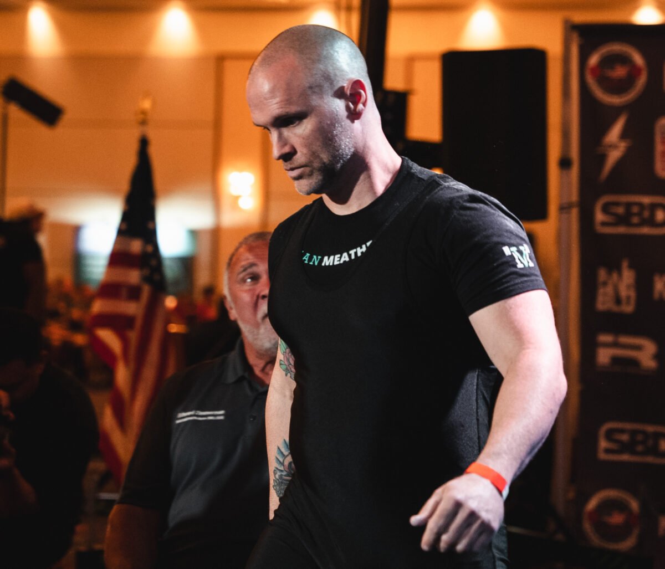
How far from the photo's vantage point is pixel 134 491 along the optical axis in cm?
235

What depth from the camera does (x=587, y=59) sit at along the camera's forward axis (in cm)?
411

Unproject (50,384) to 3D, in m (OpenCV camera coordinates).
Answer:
(-0.91, 0.32, 2.80)

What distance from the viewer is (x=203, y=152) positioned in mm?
12961

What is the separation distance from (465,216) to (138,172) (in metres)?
3.48

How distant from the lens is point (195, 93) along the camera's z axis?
1295 cm

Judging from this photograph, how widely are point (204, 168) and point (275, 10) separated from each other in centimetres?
255

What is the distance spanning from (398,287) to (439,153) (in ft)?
7.34

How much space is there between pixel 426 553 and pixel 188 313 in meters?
10.2

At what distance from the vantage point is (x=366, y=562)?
4.64 feet

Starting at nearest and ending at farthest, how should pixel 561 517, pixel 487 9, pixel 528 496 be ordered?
pixel 561 517 < pixel 528 496 < pixel 487 9

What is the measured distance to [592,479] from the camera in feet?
13.6

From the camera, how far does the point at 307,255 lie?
1588 millimetres

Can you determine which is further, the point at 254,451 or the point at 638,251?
the point at 638,251

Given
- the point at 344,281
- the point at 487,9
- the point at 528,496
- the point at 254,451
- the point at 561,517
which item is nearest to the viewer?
the point at 344,281

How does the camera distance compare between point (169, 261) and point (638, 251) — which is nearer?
point (638, 251)

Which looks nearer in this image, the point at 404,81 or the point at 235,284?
the point at 235,284

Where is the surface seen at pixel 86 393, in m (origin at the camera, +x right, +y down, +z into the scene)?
(-0.81, 0.36, 2.87)

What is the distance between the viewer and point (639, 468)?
4070mm

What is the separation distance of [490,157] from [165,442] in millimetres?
1434

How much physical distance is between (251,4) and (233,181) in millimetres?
2592

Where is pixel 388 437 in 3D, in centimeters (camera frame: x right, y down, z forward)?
(9, 25, 141)

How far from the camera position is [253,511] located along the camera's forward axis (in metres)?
2.23
